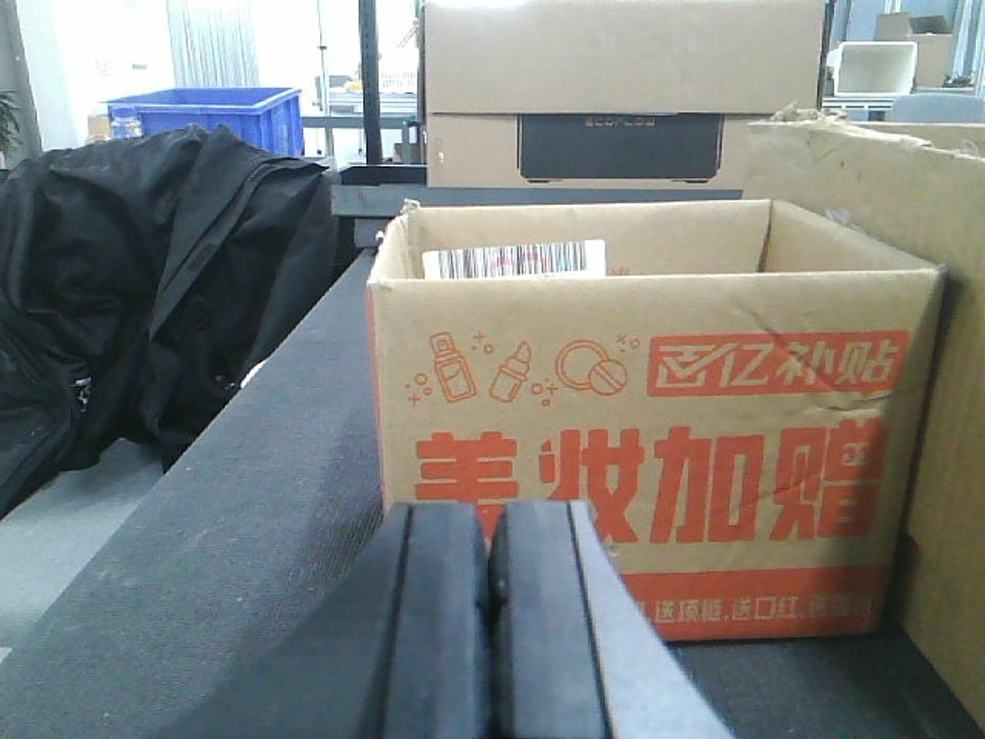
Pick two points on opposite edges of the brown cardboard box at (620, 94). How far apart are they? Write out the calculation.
Physical size ≈ 44.8 cm
Endpoints: (427, 94), (814, 94)
Apparent size = 814 - 427 = 387 px
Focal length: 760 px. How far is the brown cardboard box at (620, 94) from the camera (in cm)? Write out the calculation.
Distance = focal length · physical size / apparent size = 760 · 44.8 / 387 = 88.0 cm
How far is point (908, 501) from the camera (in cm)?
29.8
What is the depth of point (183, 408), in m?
1.041
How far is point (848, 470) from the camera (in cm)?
28.7
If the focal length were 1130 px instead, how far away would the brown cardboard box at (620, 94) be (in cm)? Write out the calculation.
Distance = focal length · physical size / apparent size = 1130 · 44.8 / 387 = 130.8 cm
